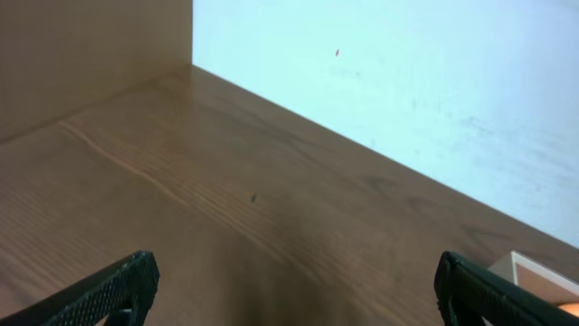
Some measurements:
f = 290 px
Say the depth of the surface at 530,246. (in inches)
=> 21.5 inches
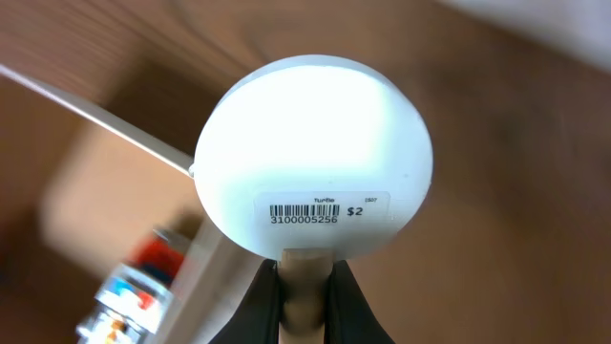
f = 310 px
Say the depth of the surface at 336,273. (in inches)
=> 3.1 inches
